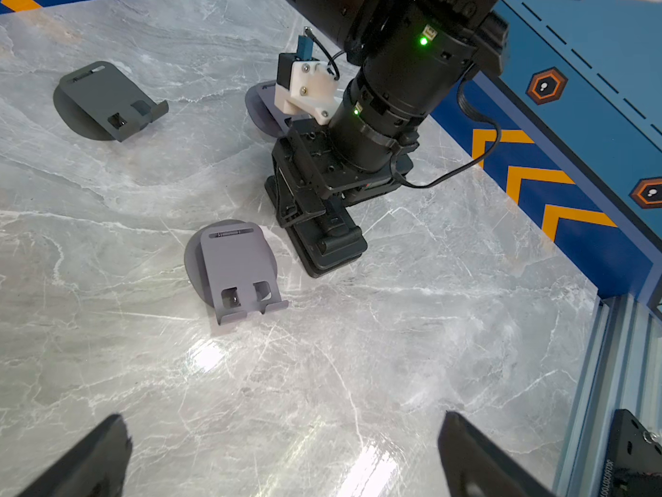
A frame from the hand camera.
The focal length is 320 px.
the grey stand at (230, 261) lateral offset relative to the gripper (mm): 47 left
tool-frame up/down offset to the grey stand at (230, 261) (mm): 47 down
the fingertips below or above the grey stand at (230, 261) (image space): below
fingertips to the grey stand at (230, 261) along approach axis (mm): 181
